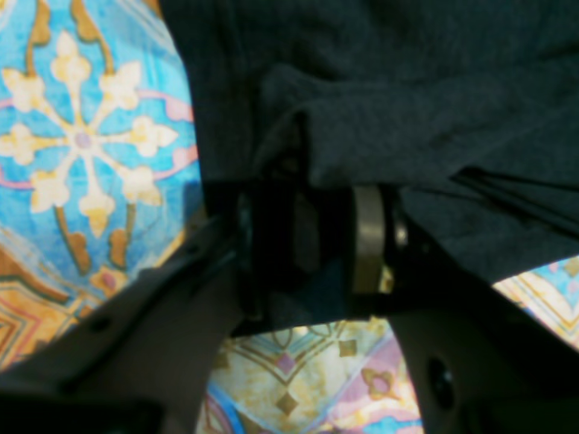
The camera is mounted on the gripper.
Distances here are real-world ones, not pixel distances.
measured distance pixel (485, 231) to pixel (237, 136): 9.2cm
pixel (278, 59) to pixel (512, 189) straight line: 9.1cm
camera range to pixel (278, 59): 10.8cm
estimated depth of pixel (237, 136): 11.0cm
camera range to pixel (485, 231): 11.1cm
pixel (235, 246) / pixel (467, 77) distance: 9.4cm
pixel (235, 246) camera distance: 8.8cm
